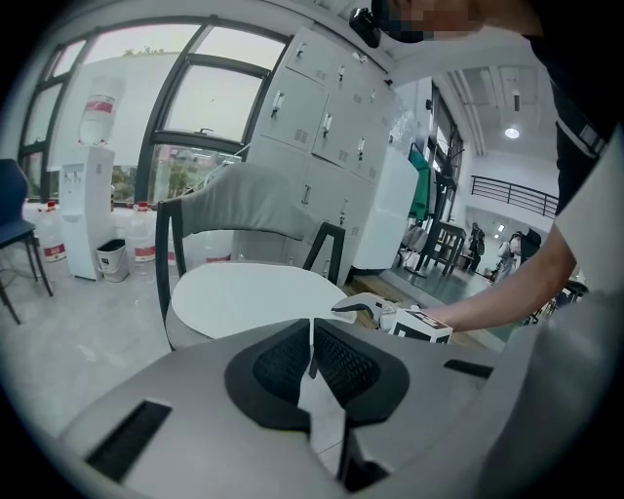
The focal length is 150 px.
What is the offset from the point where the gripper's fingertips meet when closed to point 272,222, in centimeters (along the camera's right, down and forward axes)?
(-18.1, -16.0, 51.0)

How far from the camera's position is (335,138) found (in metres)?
0.791

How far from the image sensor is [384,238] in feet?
4.066

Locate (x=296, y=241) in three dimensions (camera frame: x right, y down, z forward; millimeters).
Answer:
(-100, -39, 929)

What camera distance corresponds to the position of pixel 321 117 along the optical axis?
0.703 m

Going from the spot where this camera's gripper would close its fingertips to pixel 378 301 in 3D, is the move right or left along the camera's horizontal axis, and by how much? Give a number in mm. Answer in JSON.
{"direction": "right", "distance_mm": 107}

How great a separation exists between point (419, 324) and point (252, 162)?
2.768ft

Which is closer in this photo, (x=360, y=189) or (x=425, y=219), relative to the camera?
(x=360, y=189)

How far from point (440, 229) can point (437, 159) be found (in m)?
2.532

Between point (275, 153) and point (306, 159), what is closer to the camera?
point (275, 153)

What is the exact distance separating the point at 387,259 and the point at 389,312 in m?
1.346

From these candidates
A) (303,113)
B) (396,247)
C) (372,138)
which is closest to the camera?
(303,113)

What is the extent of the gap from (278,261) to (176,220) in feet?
2.136

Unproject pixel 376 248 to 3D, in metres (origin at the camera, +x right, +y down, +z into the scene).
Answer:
(0.564, 0.007, 1.236)

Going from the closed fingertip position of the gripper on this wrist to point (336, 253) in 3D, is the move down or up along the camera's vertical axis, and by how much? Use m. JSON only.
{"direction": "up", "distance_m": 0.031}

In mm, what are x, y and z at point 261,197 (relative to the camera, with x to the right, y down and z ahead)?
(-214, -211, 587)

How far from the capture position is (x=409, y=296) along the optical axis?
119.4 cm

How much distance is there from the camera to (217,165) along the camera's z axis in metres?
1.180

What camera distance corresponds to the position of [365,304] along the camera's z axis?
25.2cm

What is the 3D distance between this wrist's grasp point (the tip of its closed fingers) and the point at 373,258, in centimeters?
128.2

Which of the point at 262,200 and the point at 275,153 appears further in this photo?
the point at 275,153

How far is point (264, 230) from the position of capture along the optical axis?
0.626 m

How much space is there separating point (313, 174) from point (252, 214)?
456 mm

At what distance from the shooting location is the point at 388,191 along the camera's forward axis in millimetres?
1075

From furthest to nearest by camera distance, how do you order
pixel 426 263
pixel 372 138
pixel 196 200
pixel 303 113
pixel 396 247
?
pixel 426 263
pixel 396 247
pixel 372 138
pixel 303 113
pixel 196 200

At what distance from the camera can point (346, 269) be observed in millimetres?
1244

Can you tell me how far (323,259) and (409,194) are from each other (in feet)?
3.495
